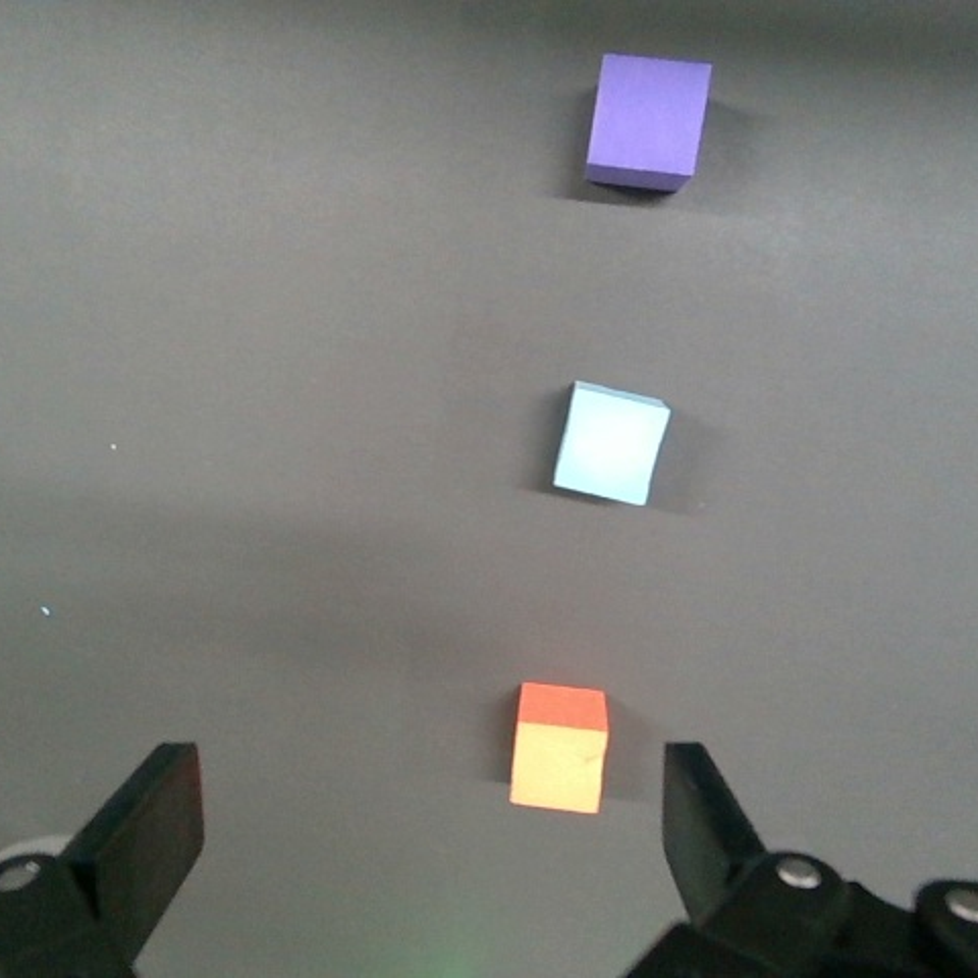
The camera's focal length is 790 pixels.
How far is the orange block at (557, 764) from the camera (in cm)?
53.5
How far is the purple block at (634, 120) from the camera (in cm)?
44.6
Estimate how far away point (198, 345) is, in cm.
56.3
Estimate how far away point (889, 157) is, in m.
0.487
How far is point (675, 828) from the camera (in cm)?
14.2
